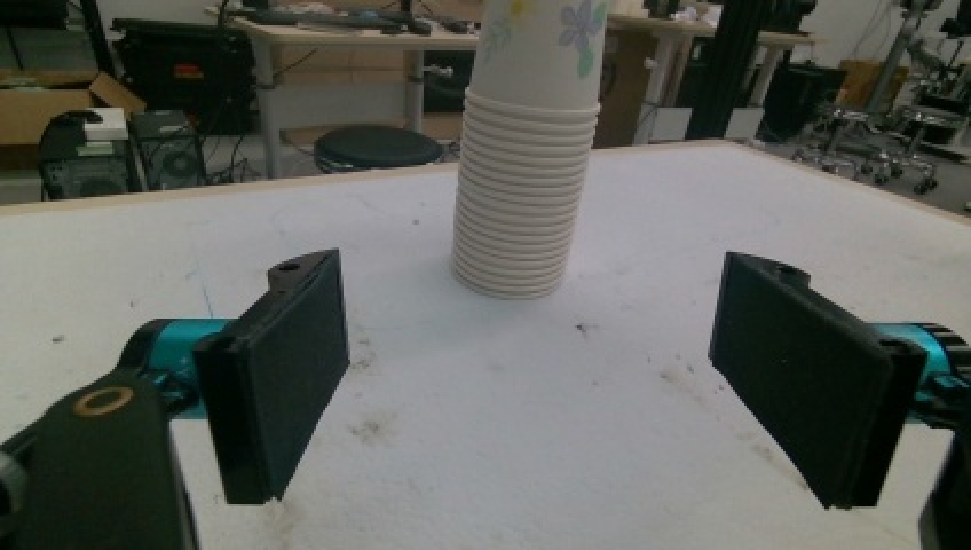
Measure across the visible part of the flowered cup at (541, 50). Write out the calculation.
True size ≈ 5.9 cm
Edge pixels: (479, 43), (600, 57)
Size in pixels = √((600 - 479)² + (57 - 43)²) = 122 px
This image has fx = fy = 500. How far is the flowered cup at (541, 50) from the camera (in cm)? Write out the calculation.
Depth = focal length · true size / size in pixels = 500 · 5.9 / 122 = 24.2 cm
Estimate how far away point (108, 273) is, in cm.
27.1
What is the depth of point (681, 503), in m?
0.183
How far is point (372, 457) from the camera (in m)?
0.186
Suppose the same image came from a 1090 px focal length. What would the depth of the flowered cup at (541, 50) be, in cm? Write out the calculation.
Depth = focal length · true size / size in pixels = 1090 · 5.9 / 122 = 52.7 cm
